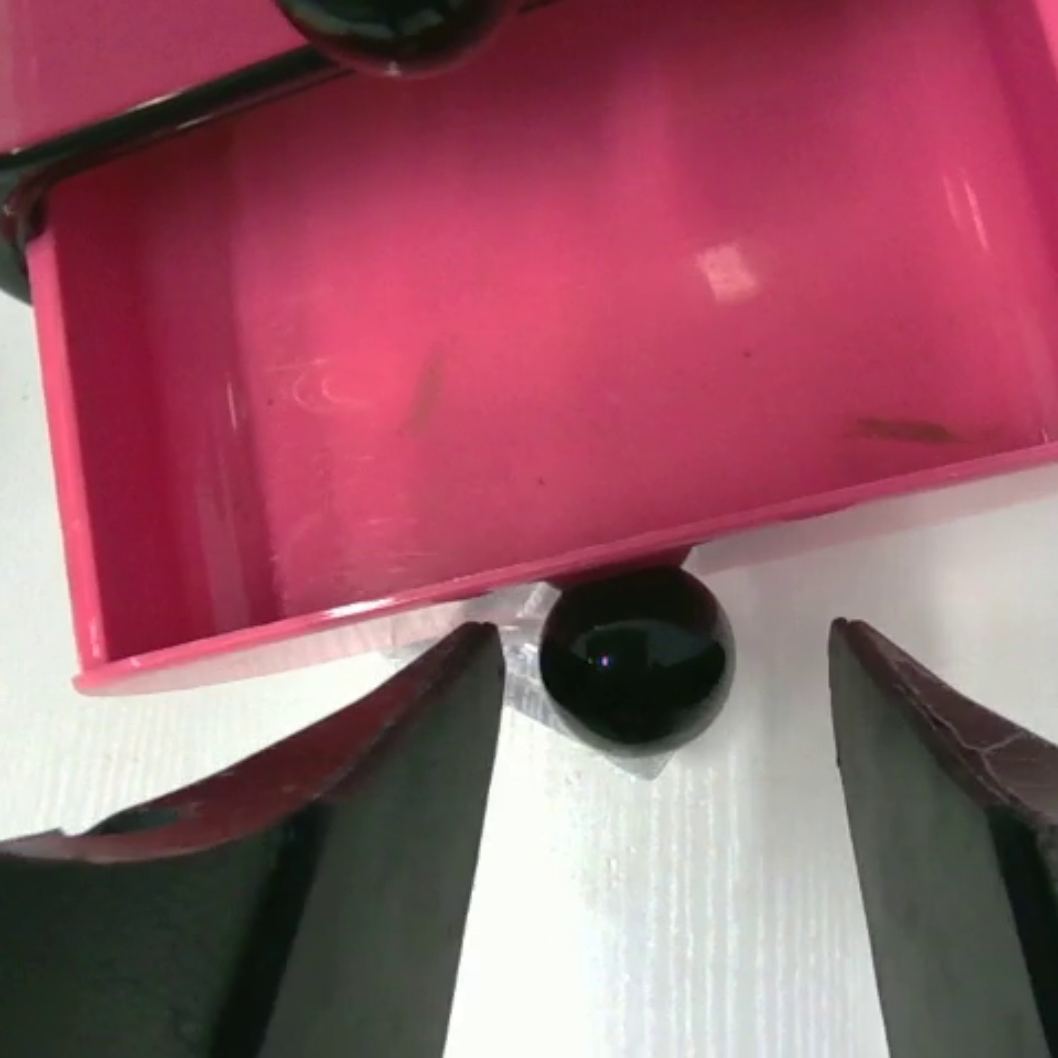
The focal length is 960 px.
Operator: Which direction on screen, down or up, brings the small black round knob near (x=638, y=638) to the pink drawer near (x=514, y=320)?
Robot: Up
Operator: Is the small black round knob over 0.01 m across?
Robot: Yep
